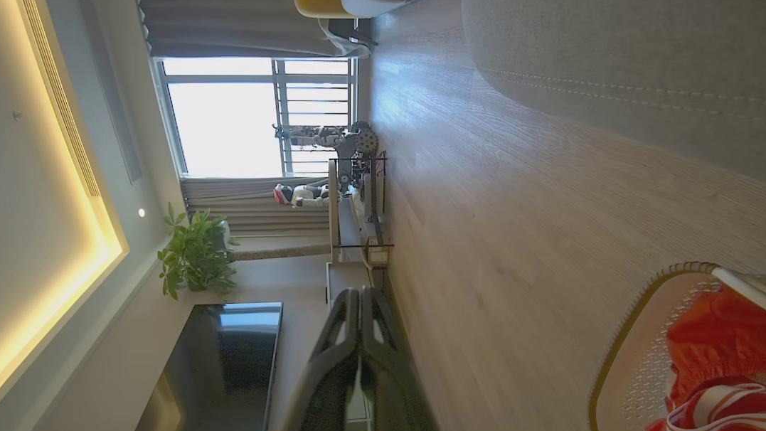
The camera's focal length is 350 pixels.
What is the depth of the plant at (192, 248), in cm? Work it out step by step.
Physical span ≈ 67.1 cm
Opposite edges: (158, 253), (224, 245)
Span in pixels = √((224 − 158)² + (253 − 245)²) = 66 px
Depth = focal length × physical span / span in pixels = 350 × 67.1 / 66 = 355.8 cm
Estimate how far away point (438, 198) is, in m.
1.523
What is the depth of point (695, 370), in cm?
37.2
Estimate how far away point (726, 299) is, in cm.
34.1
